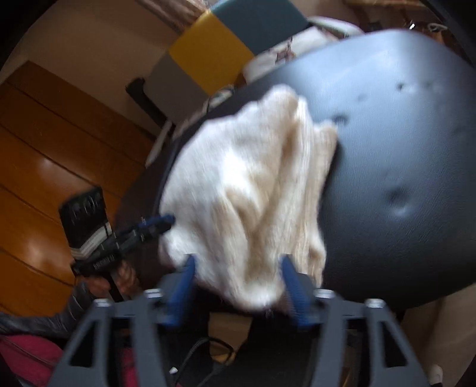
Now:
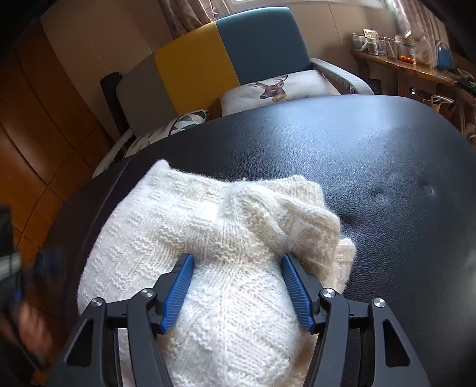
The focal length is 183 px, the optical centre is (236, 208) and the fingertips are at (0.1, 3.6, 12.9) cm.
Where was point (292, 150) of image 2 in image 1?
[310, 89]
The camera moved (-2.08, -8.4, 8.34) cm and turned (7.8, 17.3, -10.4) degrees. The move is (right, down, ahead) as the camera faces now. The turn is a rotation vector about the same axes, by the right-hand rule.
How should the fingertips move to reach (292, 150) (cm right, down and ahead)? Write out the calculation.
Same point in image 1: (310, 89)
Lens distortion: too large to triangulate
Estimated depth ≈ 24.2 cm
Right of the camera ≈ 7.9 cm
Down from the camera ≈ -8.2 cm
Offset = (right, down, depth) − fingertips = (7.9, -8.2, 24.2) − (0.1, 3.6, 12.9) = (7.8, -11.8, 11.3) cm
Is that point where the fingertips would close? no
